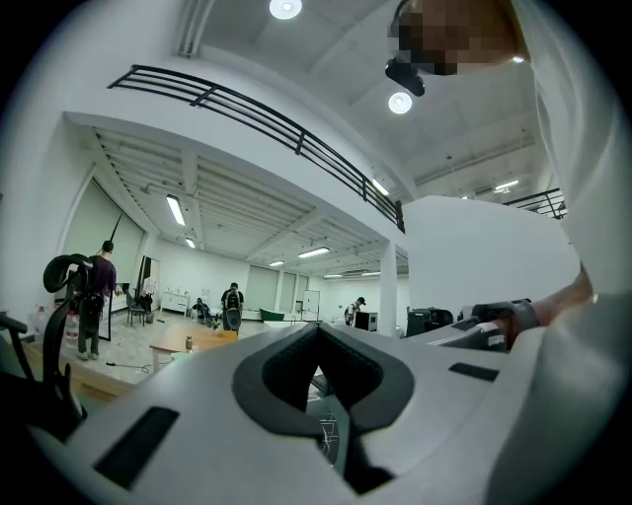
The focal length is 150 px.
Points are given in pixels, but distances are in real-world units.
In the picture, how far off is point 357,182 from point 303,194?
68.23 inches

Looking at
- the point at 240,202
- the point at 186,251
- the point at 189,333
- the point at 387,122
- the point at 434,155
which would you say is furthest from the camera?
the point at 186,251

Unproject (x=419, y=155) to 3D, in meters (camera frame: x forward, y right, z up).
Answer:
(4.573, 4.041, 3.818)

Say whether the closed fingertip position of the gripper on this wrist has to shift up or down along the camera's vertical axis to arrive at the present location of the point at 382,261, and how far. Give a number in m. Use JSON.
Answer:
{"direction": "down", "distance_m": 0.159}

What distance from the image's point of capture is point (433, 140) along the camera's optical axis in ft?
12.321

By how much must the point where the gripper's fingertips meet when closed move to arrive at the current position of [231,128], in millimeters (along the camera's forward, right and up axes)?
(1161, -968, 1460)

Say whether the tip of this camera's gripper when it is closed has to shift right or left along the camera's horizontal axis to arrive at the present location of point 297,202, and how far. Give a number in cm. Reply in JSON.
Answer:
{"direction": "left", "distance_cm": 33.0}

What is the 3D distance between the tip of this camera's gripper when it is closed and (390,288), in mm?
3187

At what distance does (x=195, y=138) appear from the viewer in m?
1.027

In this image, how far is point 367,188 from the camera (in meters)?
3.308

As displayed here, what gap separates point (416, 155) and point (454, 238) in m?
3.972

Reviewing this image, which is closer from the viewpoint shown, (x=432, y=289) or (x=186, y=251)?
(x=432, y=289)

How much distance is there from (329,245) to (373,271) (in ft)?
9.507

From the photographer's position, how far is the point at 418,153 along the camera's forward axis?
451.0 cm

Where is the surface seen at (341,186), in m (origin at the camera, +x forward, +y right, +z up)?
(2.242, 0.396, 1.040)

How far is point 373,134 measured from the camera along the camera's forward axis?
3935mm

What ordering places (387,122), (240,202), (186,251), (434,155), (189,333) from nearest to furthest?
(189,333) < (240,202) < (387,122) < (434,155) < (186,251)

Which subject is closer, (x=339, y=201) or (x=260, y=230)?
(x=339, y=201)

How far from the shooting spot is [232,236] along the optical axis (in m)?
4.354

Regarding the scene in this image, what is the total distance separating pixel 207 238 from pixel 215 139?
4562mm

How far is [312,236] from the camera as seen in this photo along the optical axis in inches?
153.96

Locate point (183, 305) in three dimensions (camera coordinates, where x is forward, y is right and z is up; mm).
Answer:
(4602, -5296, -2122)

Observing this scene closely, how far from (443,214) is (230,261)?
795.6 cm

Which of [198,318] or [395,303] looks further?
[198,318]

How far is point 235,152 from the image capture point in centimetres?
129.0

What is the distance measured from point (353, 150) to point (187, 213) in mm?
4725

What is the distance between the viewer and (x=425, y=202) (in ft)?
11.626
